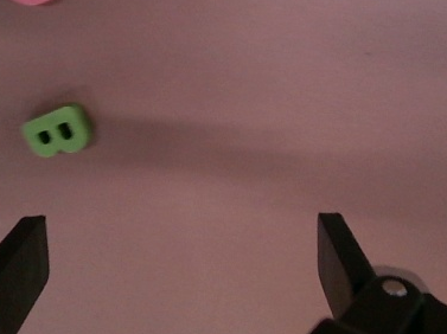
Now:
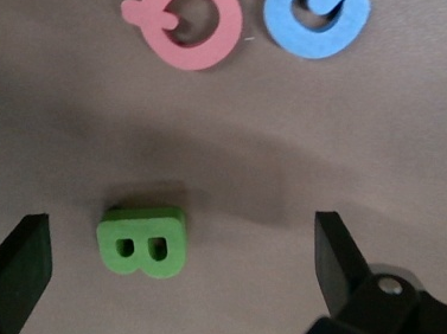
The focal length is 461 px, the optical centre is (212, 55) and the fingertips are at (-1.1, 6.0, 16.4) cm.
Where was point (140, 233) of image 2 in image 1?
[49, 124]
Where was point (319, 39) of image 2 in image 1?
out of view
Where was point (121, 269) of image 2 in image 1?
[48, 153]
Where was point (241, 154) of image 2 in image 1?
[98, 52]
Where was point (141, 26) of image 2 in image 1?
out of view
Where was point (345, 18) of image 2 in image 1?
out of view
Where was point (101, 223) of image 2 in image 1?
[23, 125]
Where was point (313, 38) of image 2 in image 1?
out of view
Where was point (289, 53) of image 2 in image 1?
out of view
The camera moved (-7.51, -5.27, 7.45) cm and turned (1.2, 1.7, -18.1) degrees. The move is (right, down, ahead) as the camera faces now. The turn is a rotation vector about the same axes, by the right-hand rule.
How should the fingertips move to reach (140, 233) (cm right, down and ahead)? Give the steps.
In image 1: (49, 124)
Lens distortion: small
Corrected for the turn = (49, 124) rotated by (-1.2, -1.7, 18.1) degrees = (18, 78)
Parallax in y = 78 - 233 = -155 px
Pixels from centre = 78 - 55 = 23 px
Depth = (focal length × move down - pixels from centre × move ahead) / parallax = (461 × (-5.27) - 23 × 7.45) / (-155) = (-2429.47 - 171.35) / (-155) = -2600.82 / (-155) = 16.8 cm
Right of the camera = (x - centre x) × depth / focal length = (140 - 212) × 16.8 / 461 = -2.6 cm
Down from the camera = (y - centre y) × depth / focal length = (233 - 55) × 16.8 / 461 = 6.5 cm
Offset = (right, down, depth) - fingertips = (-2.6, 6.5, 16.8) - (-1.1, 6.0, 16.4) = (-1.5, 0.5, 0.4) cm
Between the fingers? yes
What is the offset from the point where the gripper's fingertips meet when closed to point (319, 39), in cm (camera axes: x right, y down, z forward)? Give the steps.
In image 1: out of view, so can't triangulate
Depth ≈ 14.6 cm
Right of the camera = (x - centre x) × depth / focal length = (319 - 212) × 14.6 / 461 = 3.4 cm
Down from the camera = (y - centre y) × depth / focal length = (39 - 55) × 14.6 / 461 = -0.5 cm
Offset = (right, down, depth) - fingertips = (3.4, -0.5, 14.6) - (-1.1, 6.0, 16.4) = (4.5, -6.5, -1.8) cm
Between the fingers? no
